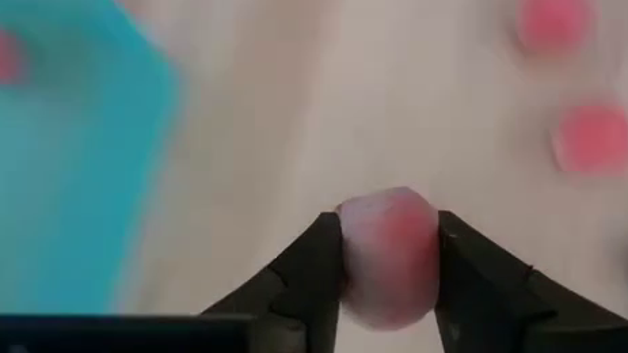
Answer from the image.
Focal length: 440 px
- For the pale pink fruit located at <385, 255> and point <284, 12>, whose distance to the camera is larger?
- Point <284, 12>
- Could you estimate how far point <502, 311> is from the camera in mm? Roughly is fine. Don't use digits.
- Sixty-four millimetres
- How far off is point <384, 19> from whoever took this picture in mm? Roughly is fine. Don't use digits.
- Two hundred ten millimetres
